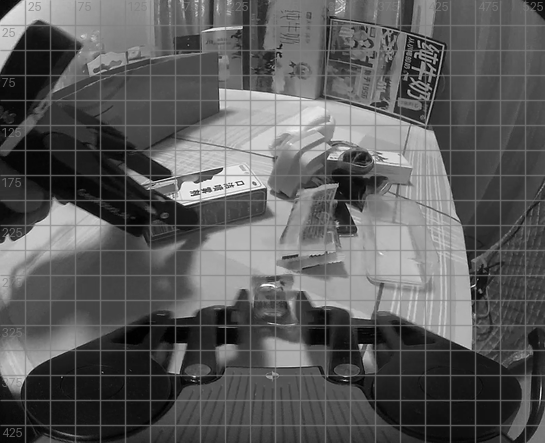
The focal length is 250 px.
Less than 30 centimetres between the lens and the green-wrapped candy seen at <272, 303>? yep
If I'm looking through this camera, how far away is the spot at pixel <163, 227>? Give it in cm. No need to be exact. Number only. 20
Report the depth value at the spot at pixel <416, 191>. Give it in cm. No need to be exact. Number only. 29
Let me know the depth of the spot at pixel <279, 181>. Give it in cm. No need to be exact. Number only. 25
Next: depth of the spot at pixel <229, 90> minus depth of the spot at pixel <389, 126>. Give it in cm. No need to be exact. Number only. 15
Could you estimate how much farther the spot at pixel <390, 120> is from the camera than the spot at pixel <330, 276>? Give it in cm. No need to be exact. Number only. 31
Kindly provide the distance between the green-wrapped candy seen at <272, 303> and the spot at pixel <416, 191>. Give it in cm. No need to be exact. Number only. 26
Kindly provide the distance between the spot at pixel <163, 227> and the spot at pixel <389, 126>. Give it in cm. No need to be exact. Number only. 48
